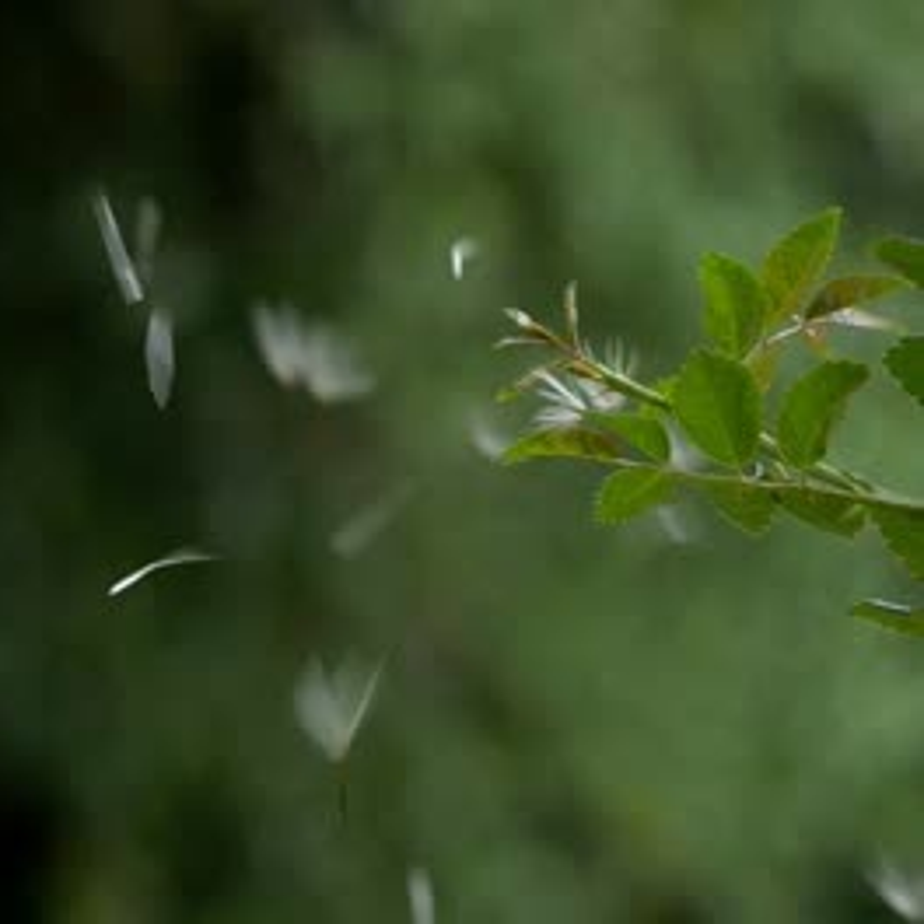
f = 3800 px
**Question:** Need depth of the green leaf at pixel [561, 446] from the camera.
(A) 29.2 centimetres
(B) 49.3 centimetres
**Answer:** B

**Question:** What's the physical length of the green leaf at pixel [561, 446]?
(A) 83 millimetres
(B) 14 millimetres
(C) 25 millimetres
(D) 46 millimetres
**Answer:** B

